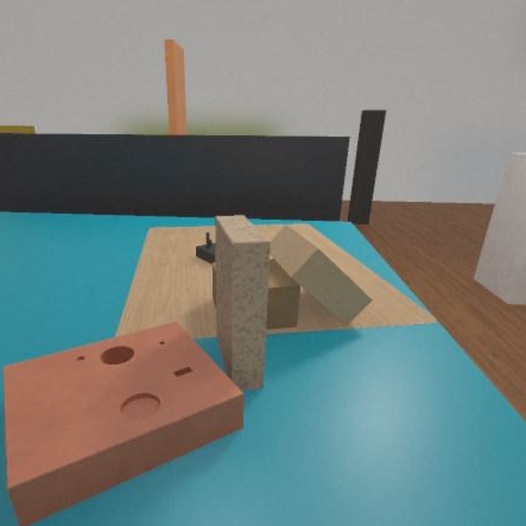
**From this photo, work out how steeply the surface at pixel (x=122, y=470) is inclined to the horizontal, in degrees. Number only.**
90

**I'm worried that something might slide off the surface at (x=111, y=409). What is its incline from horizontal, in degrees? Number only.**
0

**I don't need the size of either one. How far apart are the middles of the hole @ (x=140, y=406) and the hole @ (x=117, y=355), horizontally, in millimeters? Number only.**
71

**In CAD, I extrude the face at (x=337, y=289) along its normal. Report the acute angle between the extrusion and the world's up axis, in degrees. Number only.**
90

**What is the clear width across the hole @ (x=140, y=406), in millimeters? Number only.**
27

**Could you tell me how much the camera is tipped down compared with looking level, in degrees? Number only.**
20

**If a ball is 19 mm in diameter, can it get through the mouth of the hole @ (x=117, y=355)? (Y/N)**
Y.

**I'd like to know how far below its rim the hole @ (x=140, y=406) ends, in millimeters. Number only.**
5

